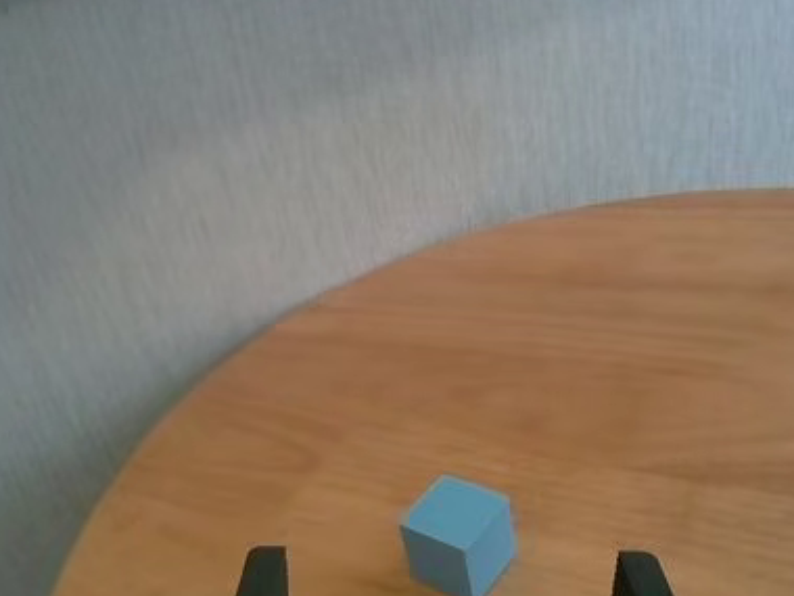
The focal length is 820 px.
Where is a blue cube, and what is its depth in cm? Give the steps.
Position in the image: (458, 536)
Edge pixels: (408, 511), (509, 561)
Size in pixels = sqrt((509 - 408)**2 + (561 - 511)**2) = 113 px
True size ~ 4.3 cm
Depth = focal length * true size / size in pixels = 820 * 4.3 / 113 = 31.2 cm
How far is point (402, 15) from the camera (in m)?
0.508
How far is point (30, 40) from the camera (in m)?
0.399
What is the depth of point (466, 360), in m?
0.447
